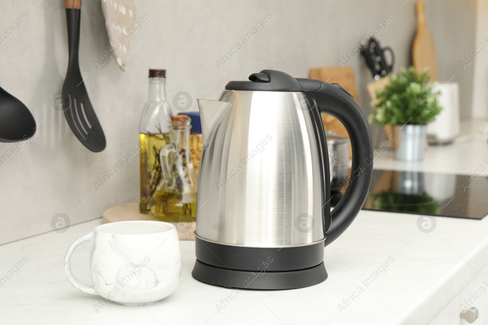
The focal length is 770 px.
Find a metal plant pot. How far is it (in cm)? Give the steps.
Location: (411, 142)
Edge pixels: (406, 160), (415, 124)
Apparent size = √((415 - 406)² + (160 - 124)²) = 37 px
Actual size ≈ 8.4 cm
Distance from the camera = focal length · actual size / apparent size = 770 · 8.4 / 37 = 174.8 cm
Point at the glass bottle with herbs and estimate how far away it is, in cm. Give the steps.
Location: (152, 136)
Edge pixels: (146, 212), (159, 70)
Apparent size = √((159 - 146)² + (212 - 70)²) = 143 px
Actual size ≈ 20.9 cm
Distance from the camera = focal length · actual size / apparent size = 770 · 20.9 / 143 = 112.5 cm
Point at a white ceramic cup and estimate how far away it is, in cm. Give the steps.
Location: (130, 261)
Edge pixels: (64, 266), (180, 258)
Apparent size = √((180 - 64)² + (266 - 258)²) = 116 px
Actual size ≈ 11.7 cm
Distance from the camera = focal length · actual size / apparent size = 770 · 11.7 / 116 = 77.7 cm
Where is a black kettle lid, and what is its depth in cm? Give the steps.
Location: (267, 82)
Edge pixels: (225, 85), (299, 82)
Apparent size = √((299 - 225)² + (85 - 82)²) = 74 px
Actual size ≈ 7.9 cm
Distance from the camera = focal length · actual size / apparent size = 770 · 7.9 / 74 = 82.2 cm
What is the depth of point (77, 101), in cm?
105.6
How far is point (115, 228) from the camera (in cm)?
81.2
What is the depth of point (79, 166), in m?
1.099
